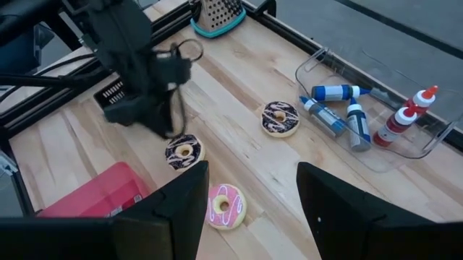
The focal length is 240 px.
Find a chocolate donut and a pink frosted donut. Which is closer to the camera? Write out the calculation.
Chocolate donut: pixel (280, 121), depth: about 49.6 cm
Pink frosted donut: pixel (224, 219), depth: about 41.6 cm
Compare the depths: 41.6 < 49.6
Answer: pink frosted donut
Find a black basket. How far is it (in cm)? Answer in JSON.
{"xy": [111, 94], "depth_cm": 58.9}
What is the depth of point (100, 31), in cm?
27.1
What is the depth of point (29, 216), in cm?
49.1
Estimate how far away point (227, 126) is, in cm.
53.9
